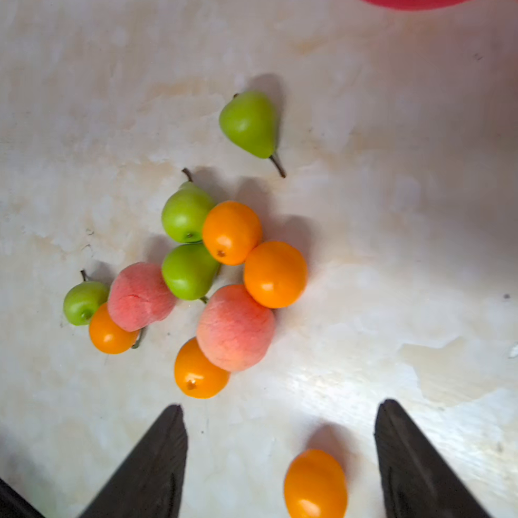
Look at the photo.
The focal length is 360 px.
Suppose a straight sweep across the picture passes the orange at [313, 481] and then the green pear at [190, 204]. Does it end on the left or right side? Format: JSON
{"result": "left"}

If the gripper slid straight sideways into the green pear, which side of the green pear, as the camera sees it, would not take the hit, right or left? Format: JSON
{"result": "left"}

